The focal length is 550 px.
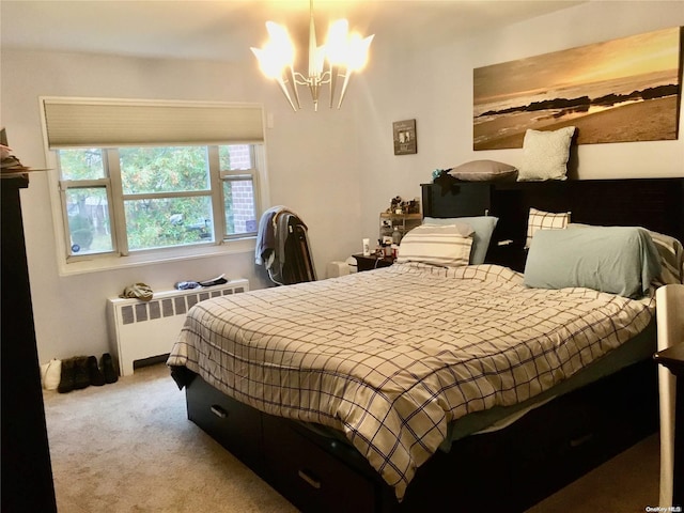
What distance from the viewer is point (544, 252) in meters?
3.04

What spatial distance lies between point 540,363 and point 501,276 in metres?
1.12

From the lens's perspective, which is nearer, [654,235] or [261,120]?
[654,235]

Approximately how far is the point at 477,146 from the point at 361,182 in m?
1.50

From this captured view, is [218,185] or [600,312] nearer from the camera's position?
[600,312]

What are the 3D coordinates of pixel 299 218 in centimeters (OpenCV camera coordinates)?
(-36, -32, 472)

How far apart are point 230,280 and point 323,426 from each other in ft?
9.20

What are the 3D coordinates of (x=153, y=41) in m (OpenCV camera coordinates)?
(-1.27, -1.45, 3.73)

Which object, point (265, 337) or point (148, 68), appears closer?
point (265, 337)

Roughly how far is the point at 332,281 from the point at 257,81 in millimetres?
2168

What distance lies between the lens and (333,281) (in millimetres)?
3516

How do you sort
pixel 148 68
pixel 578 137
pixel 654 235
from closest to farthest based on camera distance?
1. pixel 654 235
2. pixel 578 137
3. pixel 148 68

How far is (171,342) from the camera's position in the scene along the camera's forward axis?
169 inches

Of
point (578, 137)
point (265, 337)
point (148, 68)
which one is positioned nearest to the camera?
point (265, 337)

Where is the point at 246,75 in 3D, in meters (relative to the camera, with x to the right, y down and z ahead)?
(-0.81, -1.53, 4.69)

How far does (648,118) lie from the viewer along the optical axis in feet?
10.3

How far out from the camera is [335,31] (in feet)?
8.82

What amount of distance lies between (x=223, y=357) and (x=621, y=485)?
1.87m

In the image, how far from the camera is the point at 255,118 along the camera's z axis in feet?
15.6

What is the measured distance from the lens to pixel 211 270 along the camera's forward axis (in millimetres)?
4672

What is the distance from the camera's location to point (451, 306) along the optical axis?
9.11 feet

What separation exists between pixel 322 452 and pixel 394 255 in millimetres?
2518

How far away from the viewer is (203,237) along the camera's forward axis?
4.76 meters
